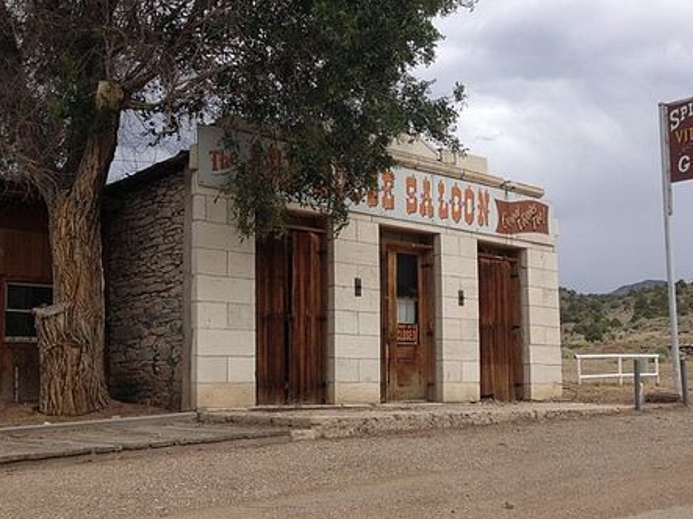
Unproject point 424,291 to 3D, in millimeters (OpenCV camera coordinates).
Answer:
(1499, 620, 17187)

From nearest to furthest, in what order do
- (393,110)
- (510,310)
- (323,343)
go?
(393,110) < (323,343) < (510,310)

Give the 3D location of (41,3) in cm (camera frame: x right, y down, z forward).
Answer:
(-451, -378, 1312)

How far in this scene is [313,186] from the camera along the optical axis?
530 inches

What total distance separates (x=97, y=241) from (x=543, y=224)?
10.2m

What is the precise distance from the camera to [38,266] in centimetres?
1538

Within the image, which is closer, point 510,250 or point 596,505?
point 596,505

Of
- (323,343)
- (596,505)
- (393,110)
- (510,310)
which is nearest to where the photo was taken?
(596,505)

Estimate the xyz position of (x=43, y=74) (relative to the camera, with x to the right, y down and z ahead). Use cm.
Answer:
(-440, -269, 1285)

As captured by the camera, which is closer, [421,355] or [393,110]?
[393,110]

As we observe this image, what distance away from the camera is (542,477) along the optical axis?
344 inches

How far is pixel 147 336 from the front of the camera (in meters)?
14.5

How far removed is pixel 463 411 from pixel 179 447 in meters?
4.86

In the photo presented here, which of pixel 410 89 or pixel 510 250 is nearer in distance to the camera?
pixel 410 89

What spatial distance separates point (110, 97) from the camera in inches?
479

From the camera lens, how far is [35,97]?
40.9 ft

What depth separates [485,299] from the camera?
1832 cm

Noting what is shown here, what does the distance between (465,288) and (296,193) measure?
536 cm

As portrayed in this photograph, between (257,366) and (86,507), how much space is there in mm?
7387

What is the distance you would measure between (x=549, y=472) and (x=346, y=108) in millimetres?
6003

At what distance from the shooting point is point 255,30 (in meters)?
12.4

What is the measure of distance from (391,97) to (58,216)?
5.17 m

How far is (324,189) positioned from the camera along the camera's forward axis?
44.6 ft
